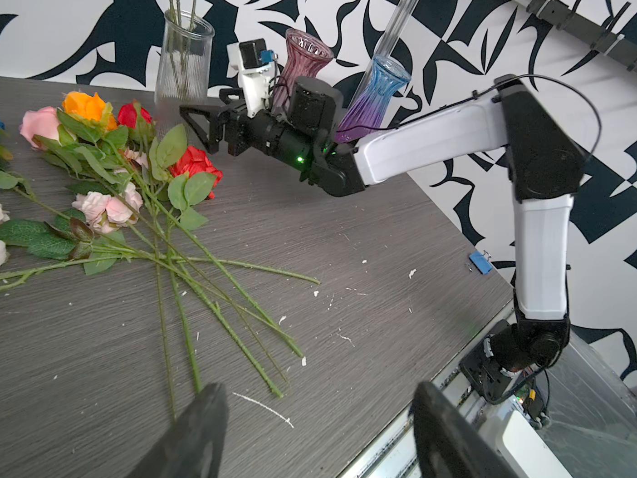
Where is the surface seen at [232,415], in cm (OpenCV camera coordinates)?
(-9.4, 18.0, 33.8)

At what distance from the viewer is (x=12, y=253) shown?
342mm

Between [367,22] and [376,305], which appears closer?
[376,305]

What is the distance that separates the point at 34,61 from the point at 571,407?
1.12 meters

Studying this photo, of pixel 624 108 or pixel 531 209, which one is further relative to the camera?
pixel 624 108

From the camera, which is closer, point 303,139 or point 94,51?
point 303,139

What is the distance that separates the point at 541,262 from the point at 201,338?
456 mm

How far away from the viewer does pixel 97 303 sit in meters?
0.35

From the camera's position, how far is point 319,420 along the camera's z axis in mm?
373

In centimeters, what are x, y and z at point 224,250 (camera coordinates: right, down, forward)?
(-14.4, 1.6, 46.5)

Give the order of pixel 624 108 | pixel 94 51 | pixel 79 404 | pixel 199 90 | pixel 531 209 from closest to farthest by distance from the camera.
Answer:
pixel 79 404
pixel 531 209
pixel 199 90
pixel 94 51
pixel 624 108

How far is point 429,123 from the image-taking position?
37.2cm

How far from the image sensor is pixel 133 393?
1.026 ft

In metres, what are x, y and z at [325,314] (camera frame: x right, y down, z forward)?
(0.012, 0.108, 0.471)

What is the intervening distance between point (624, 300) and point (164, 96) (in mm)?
981

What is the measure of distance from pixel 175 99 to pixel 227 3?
0.29 m

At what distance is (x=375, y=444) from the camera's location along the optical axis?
1.259 ft

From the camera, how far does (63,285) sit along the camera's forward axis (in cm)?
34.5

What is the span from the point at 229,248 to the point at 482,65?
2.500 ft

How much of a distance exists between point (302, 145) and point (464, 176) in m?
0.59

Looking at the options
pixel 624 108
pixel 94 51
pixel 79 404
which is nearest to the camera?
pixel 79 404

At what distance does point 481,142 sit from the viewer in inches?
14.02

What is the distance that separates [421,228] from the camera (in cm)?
74.2
